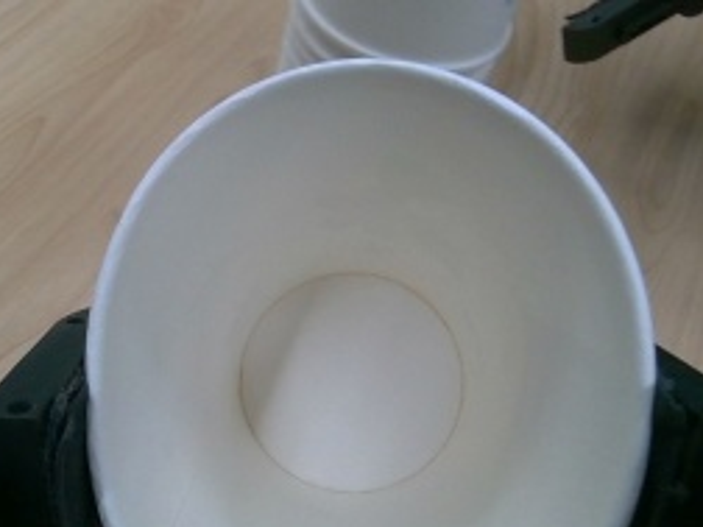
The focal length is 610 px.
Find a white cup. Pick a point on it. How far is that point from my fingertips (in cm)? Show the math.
Where the fingertips would meet: pixel (325, 369), depth ≈ 11.2 cm
White cup: pixel (444, 34), depth ≈ 17.7 cm
Ahead = object depth - fingertip depth = 17.7 - 11.2 = 6.5 cm
Right of the fingertips ≈ 4.2 cm
Down from the fingertips ≈ -9.5 cm
Straight-line distance = √(ahead² + right² + down²) = √(6.5² + 4.2² + (-9.5)²) = 12.3 cm
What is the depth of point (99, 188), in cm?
27.3
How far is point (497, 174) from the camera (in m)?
0.088
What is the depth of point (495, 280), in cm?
10.0
